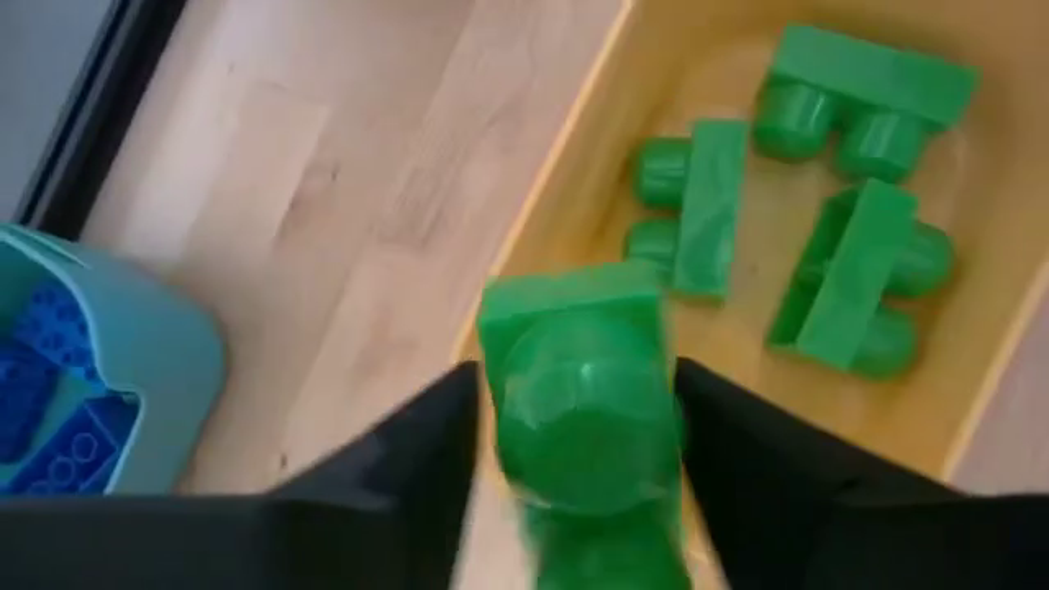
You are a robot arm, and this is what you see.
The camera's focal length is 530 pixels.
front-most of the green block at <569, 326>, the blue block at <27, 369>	The green block.
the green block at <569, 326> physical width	3 centimetres.
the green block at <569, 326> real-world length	4 centimetres.
